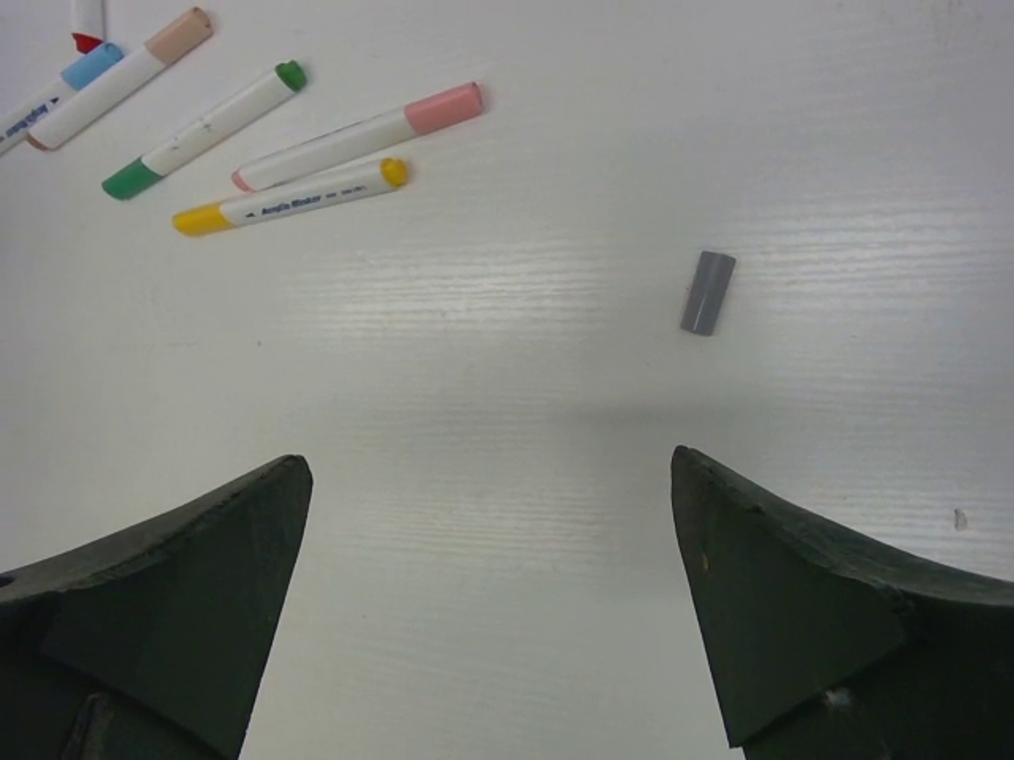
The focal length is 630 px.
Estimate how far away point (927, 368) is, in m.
0.217
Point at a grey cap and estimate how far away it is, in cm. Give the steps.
Pixel: (716, 268)
Endpoints: (695, 333), (719, 253)
Span in the image = sqrt((719 - 695)^2 + (333 - 253)^2) = 84 px
Actual span ≈ 3.0 cm
Distance from the camera = focal length * actual span / span in the image = 630 * 3.0 / 84 = 22.5 cm
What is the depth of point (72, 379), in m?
0.342
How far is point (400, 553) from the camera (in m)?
0.291
